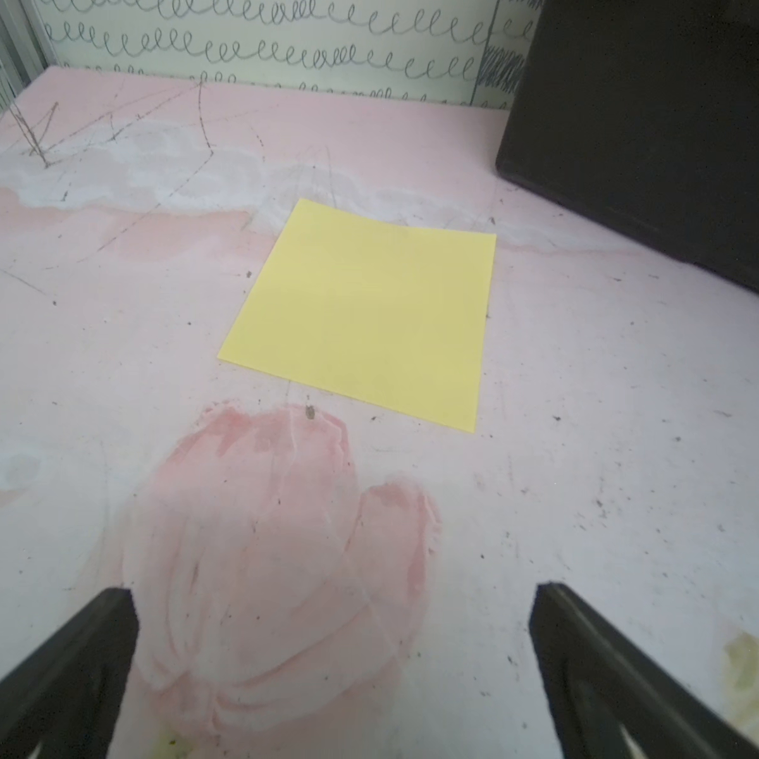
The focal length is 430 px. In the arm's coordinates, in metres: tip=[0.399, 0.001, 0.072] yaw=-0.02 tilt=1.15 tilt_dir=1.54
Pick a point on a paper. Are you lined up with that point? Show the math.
Paper: pixel (360, 320)
Spot straight below the gripper: (331, 651)
Gap right in the picture ≈ 0.014 m
Gap up in the picture ≈ 0.133 m
Picture right, in the arm's axes = (cos(yaw), sin(yaw)) = (cos(-0.02), sin(-0.02)) = (1.000, -0.020)
Picture up, in the arm's axes = (-sin(yaw), cos(yaw)) = (0.020, 1.000)
Move = gap right × picture right + gap up × picture up = 0.014 × (1.000, -0.020) + 0.133 × (0.020, 1.000) = (0.017, 0.133) m
New position = tip + move = (0.399, 0.001) + (0.017, 0.133) = (0.416, 0.134) m
Length of the move = √(0.017² + 0.133²) = 0.134 m
Lined up (within 0.02 m)? 0.134 ≥ 0.02, so no
